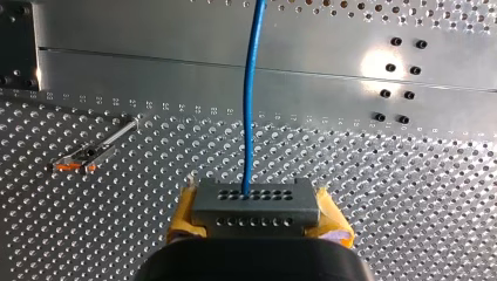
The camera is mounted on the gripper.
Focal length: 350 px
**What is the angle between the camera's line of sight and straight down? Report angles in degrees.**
16 degrees

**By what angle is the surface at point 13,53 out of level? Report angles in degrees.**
1 degree

